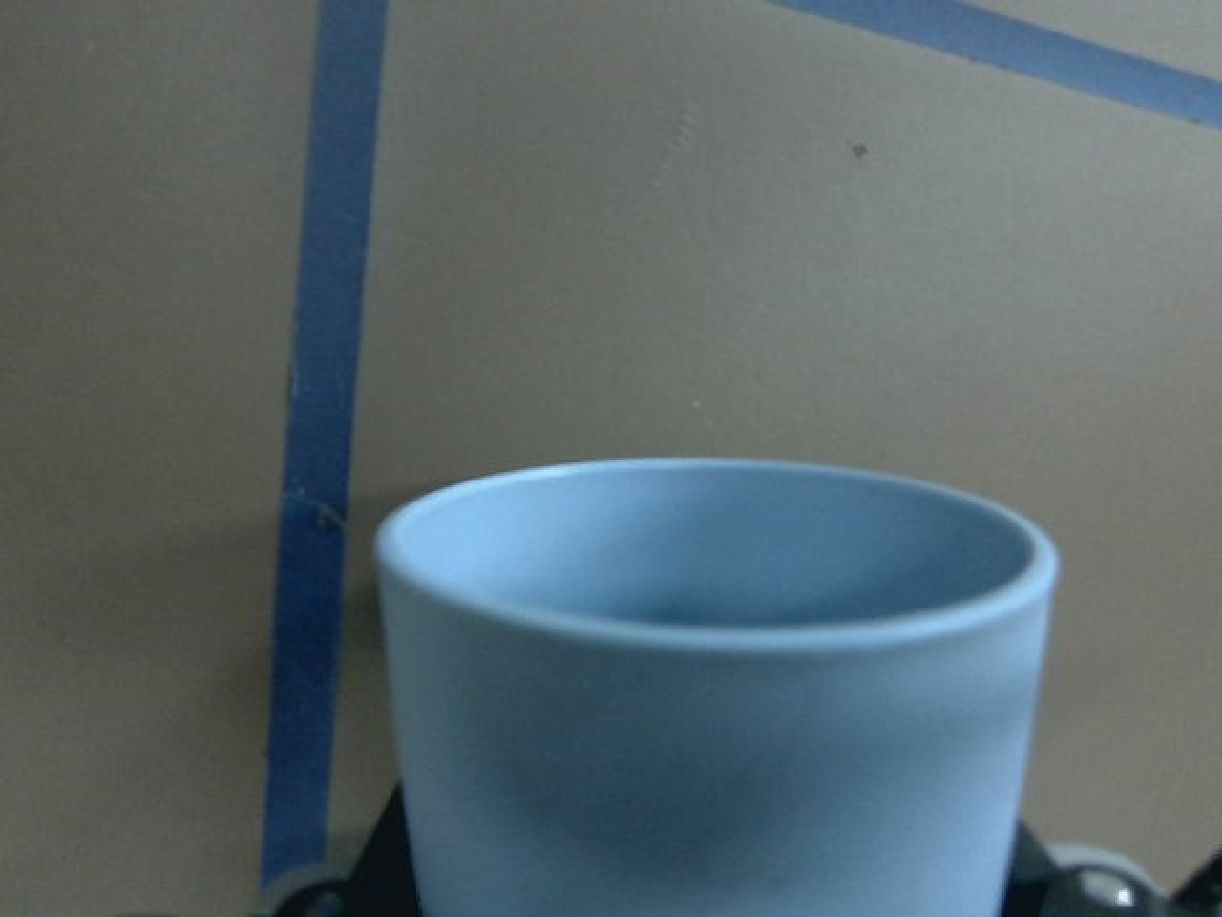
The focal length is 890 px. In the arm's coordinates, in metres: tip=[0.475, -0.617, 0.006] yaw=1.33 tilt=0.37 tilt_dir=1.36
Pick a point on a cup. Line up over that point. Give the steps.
Cup: at (697, 686)
Going straight down, the gripper lands at: (659, 759)
Error right in the picture ≈ -0.025 m, after correcting for the viewing angle (in raw pixels, the point is right of the landing spot)
Error up in the picture ≈ 0.040 m
Picture right, in the arm's axes = (cos(yaw), sin(yaw)) = (cos(1.33), sin(1.33)) = (0.238, 0.971)
Picture up, in the arm's axes = (-sin(yaw), cos(yaw)) = (-0.971, 0.238)
Move = error right * picture right + error up * picture up = -0.025 * (0.238, 0.971) + 0.040 * (-0.971, 0.238) = (-0.045, -0.015) m
Target = tip + move = (0.475, -0.617) + (-0.045, -0.015) = (0.430, -0.632) m
Distance to move = sqrt((-0.045)^2 + (-0.015)^2) = 0.047 m
Already lined up (within 0.02 m)? 0.047 >= 0.02, so no
